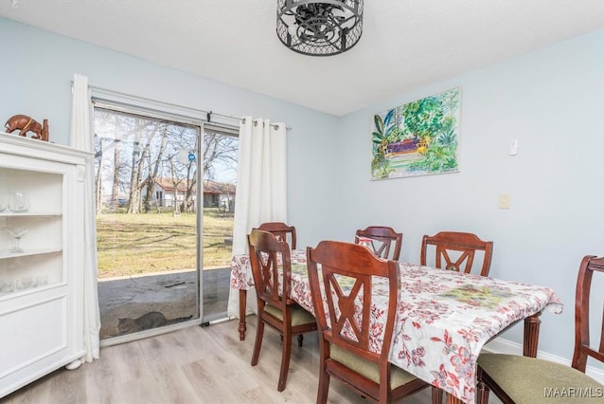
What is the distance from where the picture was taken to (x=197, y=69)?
2.61 metres

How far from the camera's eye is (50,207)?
2.00 metres

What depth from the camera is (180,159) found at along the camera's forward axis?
2.72m

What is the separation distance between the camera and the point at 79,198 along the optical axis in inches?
78.4

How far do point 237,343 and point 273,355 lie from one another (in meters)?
0.36

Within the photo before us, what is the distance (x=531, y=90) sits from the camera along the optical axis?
2.21 m

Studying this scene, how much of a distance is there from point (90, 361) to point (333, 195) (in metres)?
2.86

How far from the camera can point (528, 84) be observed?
2223 millimetres

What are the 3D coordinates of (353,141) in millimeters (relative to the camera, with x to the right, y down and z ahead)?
(641, -747, 3631)

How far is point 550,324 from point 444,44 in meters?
2.17

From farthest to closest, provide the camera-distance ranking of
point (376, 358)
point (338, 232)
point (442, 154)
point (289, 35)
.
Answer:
point (338, 232) → point (442, 154) → point (289, 35) → point (376, 358)

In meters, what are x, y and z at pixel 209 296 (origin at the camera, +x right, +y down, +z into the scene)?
(-0.94, 0.96, 2.97)

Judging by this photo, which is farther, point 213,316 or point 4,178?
point 213,316

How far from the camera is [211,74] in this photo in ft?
8.84

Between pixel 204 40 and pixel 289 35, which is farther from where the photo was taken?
pixel 204 40

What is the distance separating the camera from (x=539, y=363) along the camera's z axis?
124cm

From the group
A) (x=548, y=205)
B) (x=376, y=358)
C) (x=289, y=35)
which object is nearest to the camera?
(x=376, y=358)

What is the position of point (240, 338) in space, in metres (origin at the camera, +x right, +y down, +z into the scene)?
(-0.51, 1.15, 2.47)

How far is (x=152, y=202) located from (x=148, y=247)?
401 millimetres

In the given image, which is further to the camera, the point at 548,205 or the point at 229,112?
the point at 229,112

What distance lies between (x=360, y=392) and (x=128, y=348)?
1932 mm

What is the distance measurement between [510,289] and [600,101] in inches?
58.1

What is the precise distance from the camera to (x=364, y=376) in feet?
4.13
